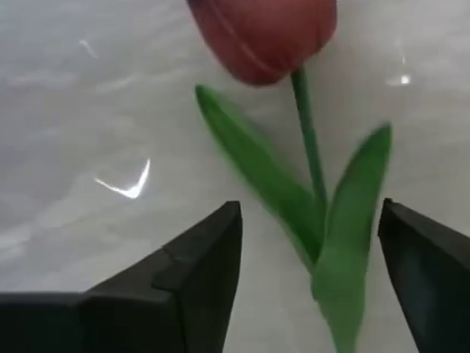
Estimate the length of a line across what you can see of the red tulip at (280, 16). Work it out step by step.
Real span: about 3.6 cm
Opposite edges: (193, 16), (336, 16)
Apparent span = 336 - 193 = 143 px
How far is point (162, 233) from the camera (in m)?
0.15
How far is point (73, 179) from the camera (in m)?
0.14
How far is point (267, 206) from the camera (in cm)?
13.8
